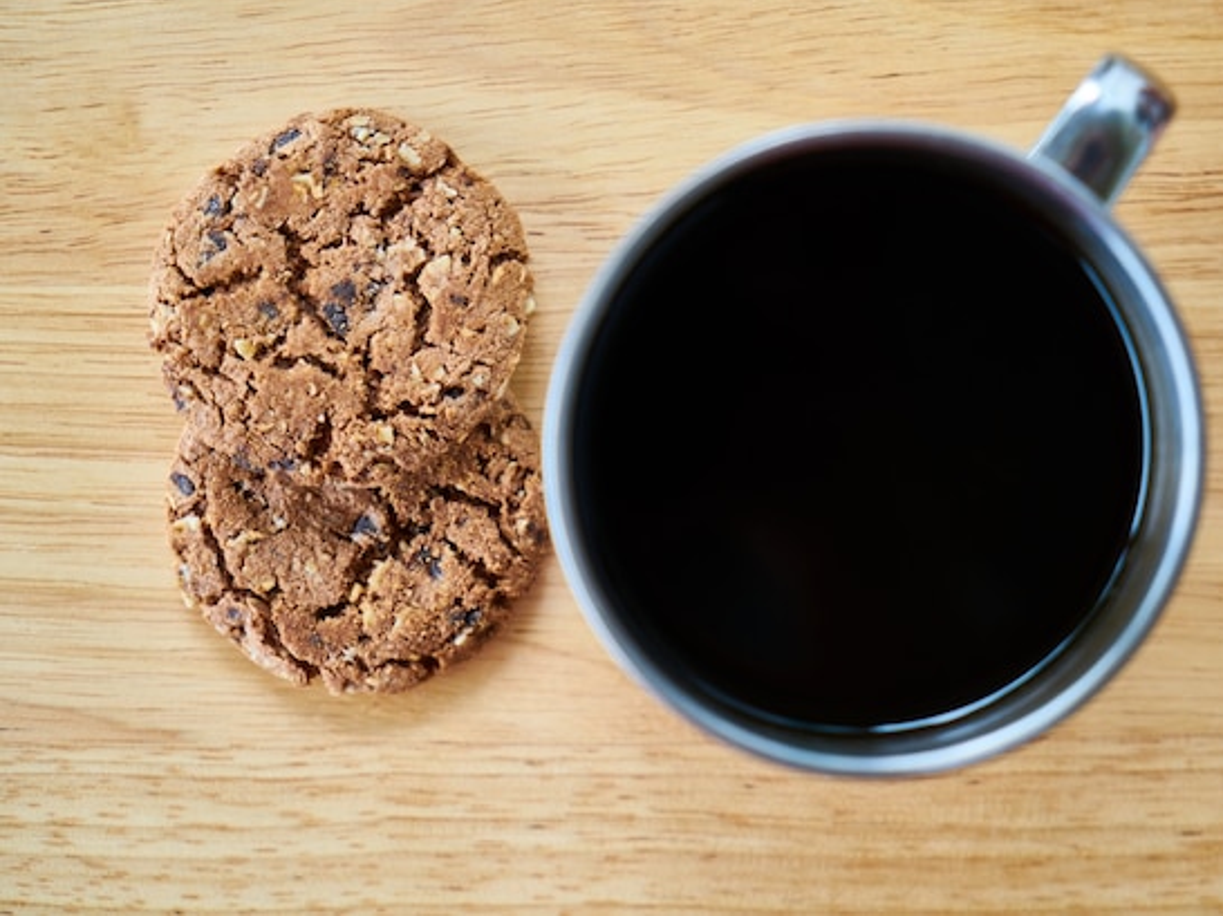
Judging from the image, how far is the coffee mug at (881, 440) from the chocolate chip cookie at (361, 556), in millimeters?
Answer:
90 mm.
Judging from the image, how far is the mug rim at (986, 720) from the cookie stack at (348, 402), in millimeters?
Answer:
108 mm.
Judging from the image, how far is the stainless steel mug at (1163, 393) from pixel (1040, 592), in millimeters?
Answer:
33 mm.
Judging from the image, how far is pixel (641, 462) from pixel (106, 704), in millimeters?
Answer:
113 mm.
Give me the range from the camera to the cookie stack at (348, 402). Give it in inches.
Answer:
12.1 in.
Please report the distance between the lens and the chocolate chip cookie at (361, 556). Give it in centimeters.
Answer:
31.8 cm.
